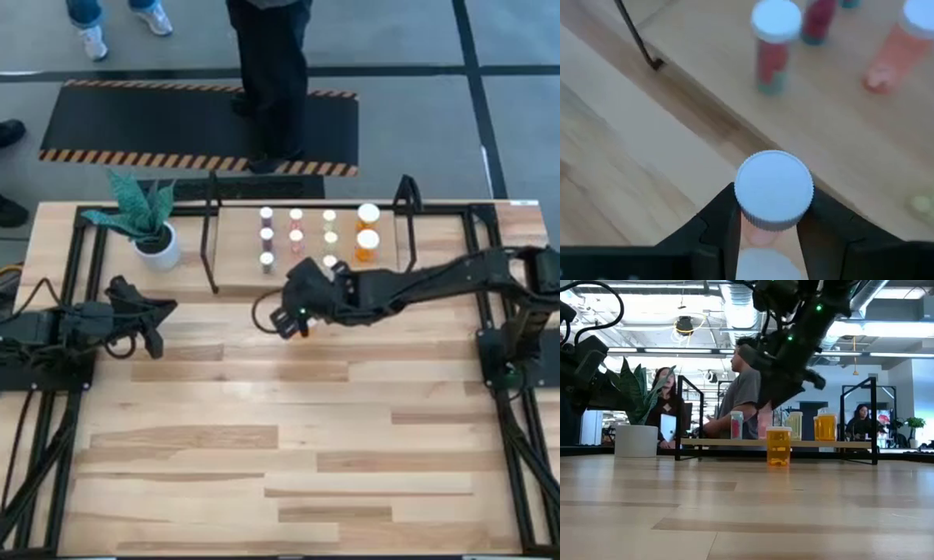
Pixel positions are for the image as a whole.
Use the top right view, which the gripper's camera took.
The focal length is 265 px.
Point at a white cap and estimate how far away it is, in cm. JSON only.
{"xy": [774, 188], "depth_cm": 9.1}
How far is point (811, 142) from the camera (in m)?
0.182
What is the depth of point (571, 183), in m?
0.224
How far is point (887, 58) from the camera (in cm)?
16.5
